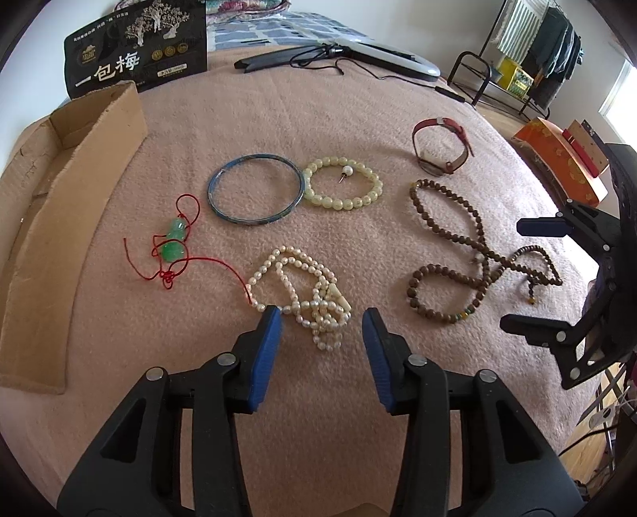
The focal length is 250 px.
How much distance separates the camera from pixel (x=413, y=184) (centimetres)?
About 19.1cm.
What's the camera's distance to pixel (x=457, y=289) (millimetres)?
About 154mm.
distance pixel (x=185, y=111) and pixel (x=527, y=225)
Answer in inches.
About 14.3in.
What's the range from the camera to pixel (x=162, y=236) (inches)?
About 5.3in.
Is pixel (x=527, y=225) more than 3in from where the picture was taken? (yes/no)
Yes.
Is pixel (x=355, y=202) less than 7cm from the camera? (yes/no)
No.
